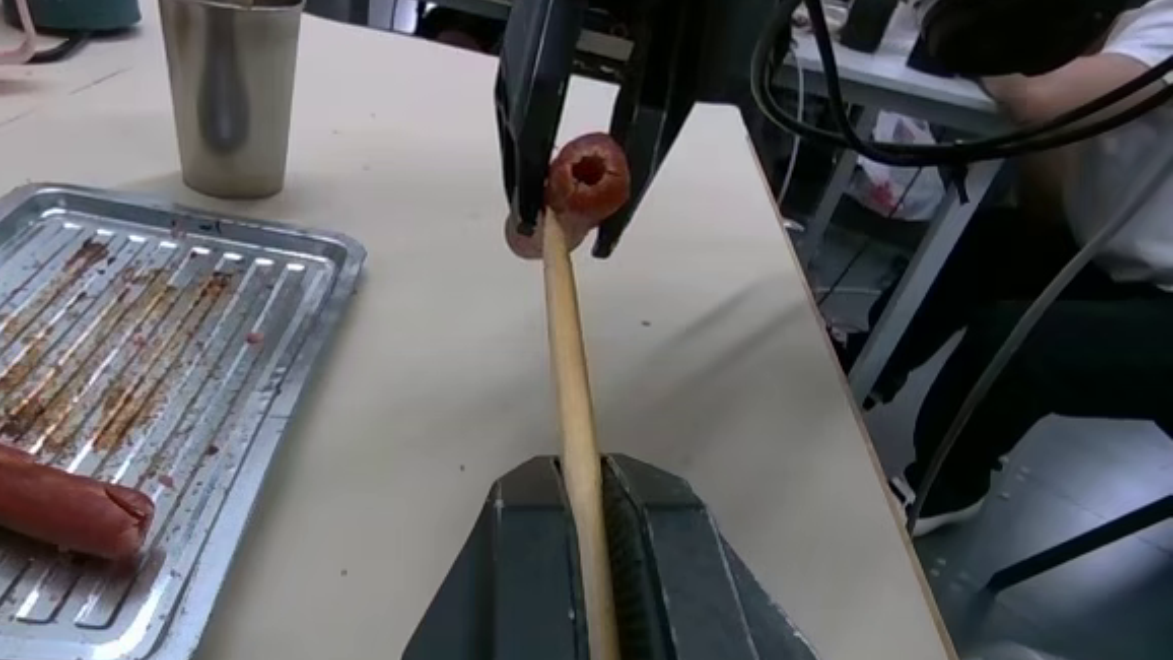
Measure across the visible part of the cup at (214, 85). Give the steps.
Actual size ≈ 5.3 cm
Opposite edges: (171, 85), (293, 85)
Apparent size = 293 − 171 = 122 px
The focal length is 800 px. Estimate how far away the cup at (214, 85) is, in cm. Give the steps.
Distance from the camera = focal length × actual size ÷ apparent size = 800 × 5.3 ÷ 122 = 34.8 cm
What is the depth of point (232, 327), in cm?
28.2
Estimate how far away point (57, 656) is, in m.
0.168
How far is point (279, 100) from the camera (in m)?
0.358
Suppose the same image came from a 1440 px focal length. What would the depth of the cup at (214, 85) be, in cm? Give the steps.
Distance from the camera = focal length × actual size ÷ apparent size = 1440 × 5.3 ÷ 122 = 62.6 cm
